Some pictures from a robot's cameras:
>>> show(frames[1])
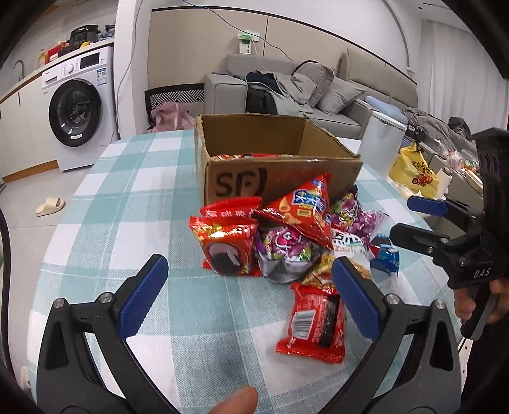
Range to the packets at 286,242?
Around 0.176 m.

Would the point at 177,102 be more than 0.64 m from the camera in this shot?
Yep.

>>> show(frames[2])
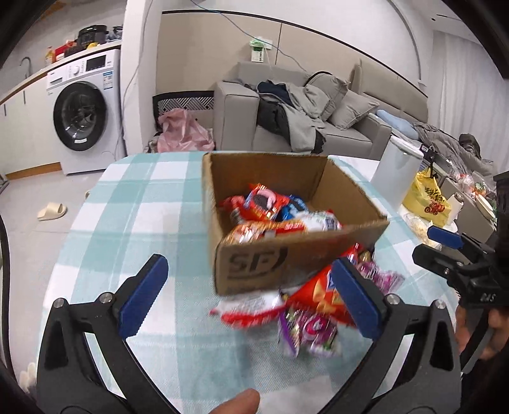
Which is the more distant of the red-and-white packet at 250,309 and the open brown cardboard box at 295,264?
The open brown cardboard box.

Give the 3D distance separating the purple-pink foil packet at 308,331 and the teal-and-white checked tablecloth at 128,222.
Around 0.303 m.

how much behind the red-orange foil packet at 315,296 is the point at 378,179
Around 0.407 m.

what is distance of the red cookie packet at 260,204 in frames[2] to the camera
Around 0.251 m.

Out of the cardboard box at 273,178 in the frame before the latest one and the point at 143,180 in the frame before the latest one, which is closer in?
The cardboard box at 273,178 in the frame before the latest one.

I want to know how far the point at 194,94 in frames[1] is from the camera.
Around 1.566 m.

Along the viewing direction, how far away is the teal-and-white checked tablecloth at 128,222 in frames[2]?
Around 0.279 m.

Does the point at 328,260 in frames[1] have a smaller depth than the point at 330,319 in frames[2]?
Nope.

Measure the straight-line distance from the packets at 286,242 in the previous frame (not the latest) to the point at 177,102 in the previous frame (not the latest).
Around 1.817 m.

